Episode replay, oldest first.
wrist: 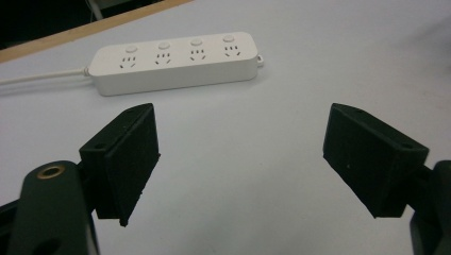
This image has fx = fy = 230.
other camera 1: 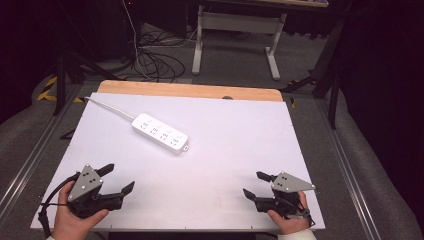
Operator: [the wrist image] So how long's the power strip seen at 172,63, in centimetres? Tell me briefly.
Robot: 20.2 cm or so.
